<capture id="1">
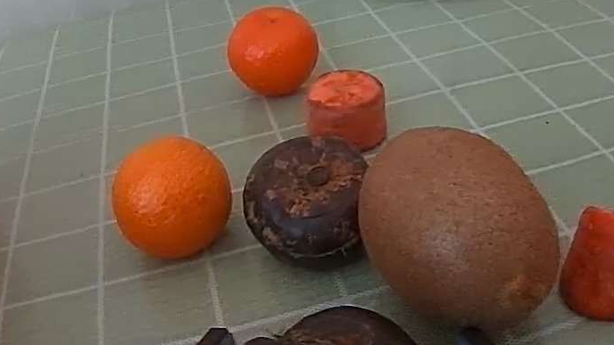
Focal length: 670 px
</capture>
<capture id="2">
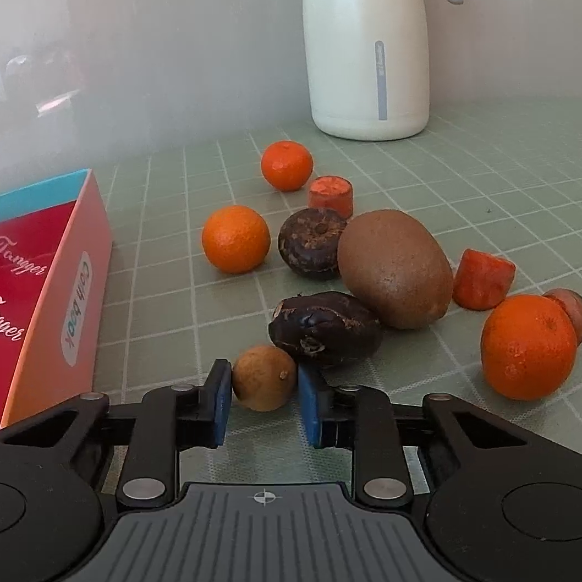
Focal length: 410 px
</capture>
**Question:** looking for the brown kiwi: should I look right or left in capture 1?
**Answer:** Right.

